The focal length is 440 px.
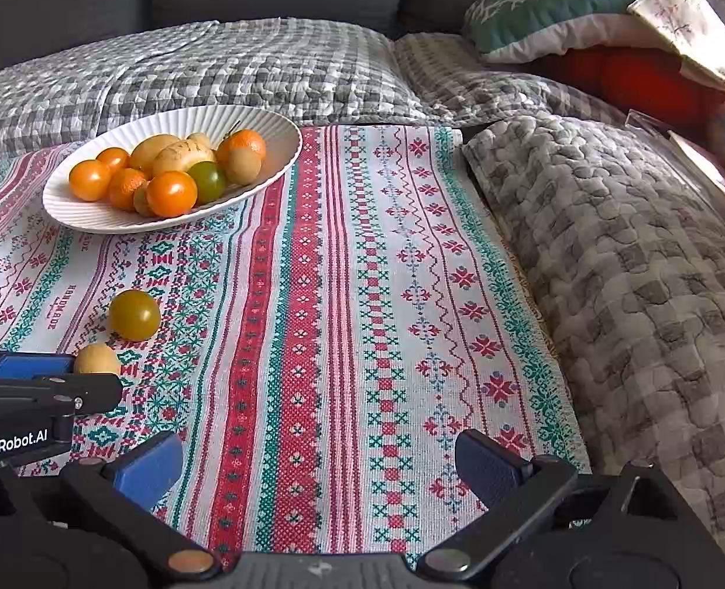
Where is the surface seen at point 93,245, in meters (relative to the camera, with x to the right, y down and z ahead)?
(-0.194, -0.040, 0.273)

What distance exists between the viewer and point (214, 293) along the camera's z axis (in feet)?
0.843

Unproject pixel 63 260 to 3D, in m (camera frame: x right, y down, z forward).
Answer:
(-0.224, -0.031, 0.273)

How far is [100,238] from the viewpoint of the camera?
0.907 feet

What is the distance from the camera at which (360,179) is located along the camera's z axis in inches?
13.98

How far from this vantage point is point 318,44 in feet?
1.977

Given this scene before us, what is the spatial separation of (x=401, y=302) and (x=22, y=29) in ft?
3.919

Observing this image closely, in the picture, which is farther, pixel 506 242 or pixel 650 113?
pixel 650 113

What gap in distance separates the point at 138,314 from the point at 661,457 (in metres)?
0.275

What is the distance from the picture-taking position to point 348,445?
7.40 inches

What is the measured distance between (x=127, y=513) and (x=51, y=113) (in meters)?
0.544

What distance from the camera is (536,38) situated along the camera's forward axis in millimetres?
430

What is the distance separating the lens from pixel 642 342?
195mm

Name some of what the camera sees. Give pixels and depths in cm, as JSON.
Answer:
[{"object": "white ribbed plate", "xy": [275, 129], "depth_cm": 35.6}, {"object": "small brown round fruit", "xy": [97, 360], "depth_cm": 18.3}, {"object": "patterned cloth", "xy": [322, 299], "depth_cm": 25.7}, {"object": "yellow-orange tomato", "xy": [133, 314], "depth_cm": 21.4}]

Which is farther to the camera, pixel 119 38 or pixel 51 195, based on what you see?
pixel 119 38

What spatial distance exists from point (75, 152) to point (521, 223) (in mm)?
390

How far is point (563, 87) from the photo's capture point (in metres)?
0.426

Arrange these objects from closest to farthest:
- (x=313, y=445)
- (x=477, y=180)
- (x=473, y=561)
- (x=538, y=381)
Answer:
(x=473, y=561) < (x=313, y=445) < (x=538, y=381) < (x=477, y=180)
